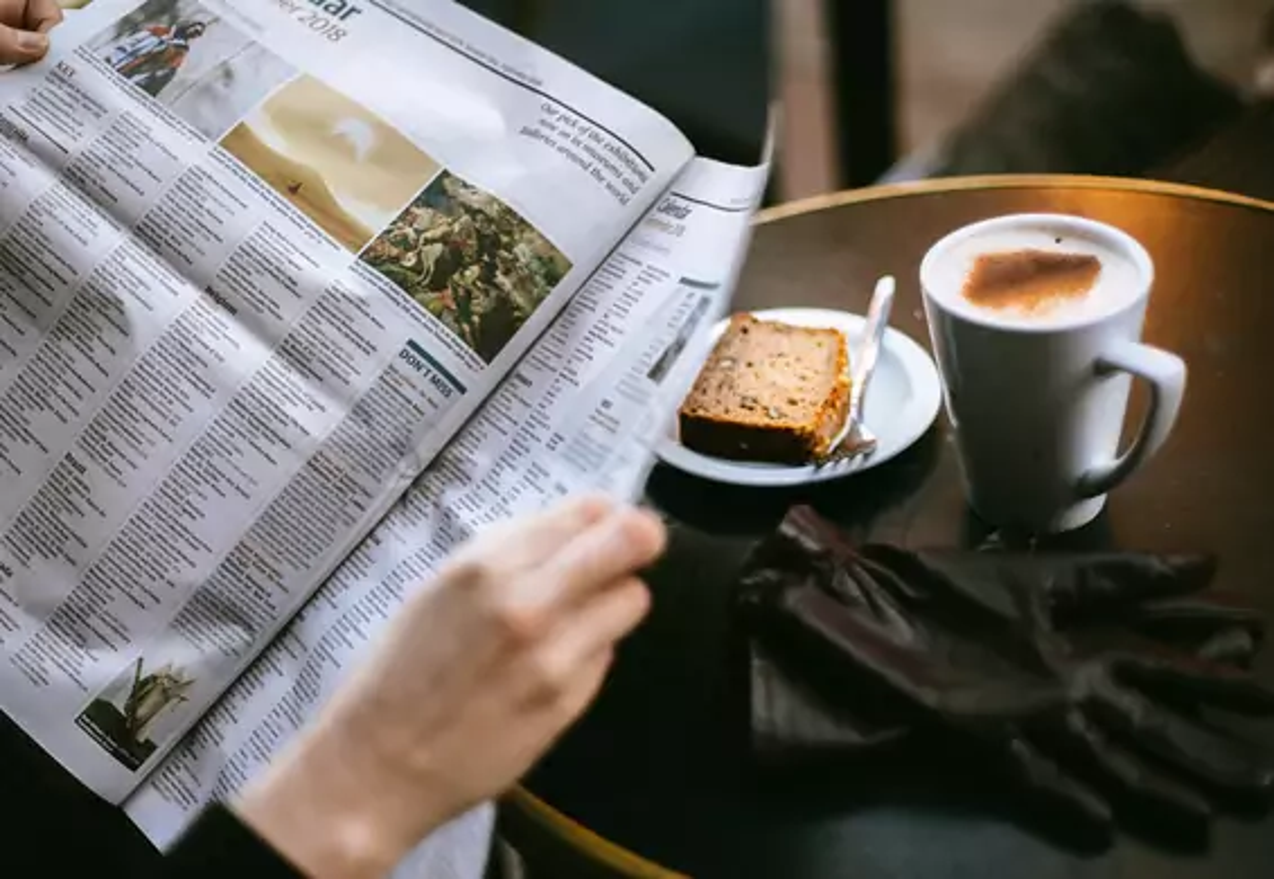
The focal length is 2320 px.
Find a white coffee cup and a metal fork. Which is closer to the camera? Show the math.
White coffee cup: pixel (1047, 373), depth ≈ 109.9 cm
Metal fork: pixel (860, 379), depth ≈ 123.8 cm
Depths: 109.9 < 123.8
Closer: white coffee cup
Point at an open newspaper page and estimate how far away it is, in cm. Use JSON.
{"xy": [492, 478], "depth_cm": 107.1}
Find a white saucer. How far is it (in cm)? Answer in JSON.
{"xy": [882, 409], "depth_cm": 124.2}
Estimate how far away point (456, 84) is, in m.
1.144
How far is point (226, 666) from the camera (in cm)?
106.8
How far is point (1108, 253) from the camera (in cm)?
115.0
